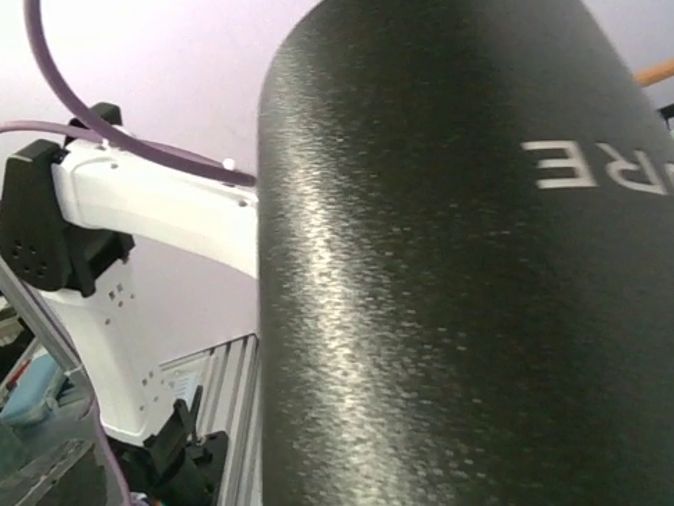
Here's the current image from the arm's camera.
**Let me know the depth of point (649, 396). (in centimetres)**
Somewhere near 6 centimetres.

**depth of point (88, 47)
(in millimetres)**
The depth is 726 millimetres.

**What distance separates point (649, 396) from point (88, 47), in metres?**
It's about 0.80 metres.

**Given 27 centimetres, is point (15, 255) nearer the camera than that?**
no

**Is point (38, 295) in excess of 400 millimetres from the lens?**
yes

